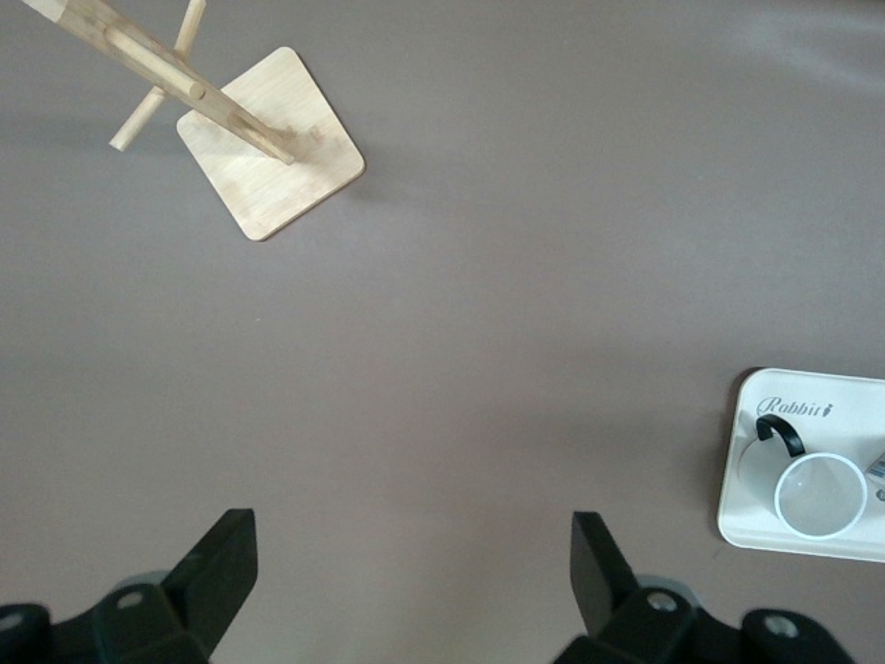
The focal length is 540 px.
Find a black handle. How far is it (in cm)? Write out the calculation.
Location: (766, 422)
Opposite edges: (756, 420), (804, 447)
Span in pixels = sqrt((804 - 756)**2 + (447 - 420)**2) = 55 px
Physical span ~ 5.8 cm
Distance from the camera = focal length * physical span / span in pixels = 540 * 5.8 / 55 = 56.9 cm
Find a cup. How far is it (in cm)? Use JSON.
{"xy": [816, 491], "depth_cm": 59.9}
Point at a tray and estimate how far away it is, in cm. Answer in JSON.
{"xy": [837, 411], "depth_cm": 62.5}
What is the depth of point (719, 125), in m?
0.596
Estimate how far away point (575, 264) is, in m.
0.617
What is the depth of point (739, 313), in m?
0.619
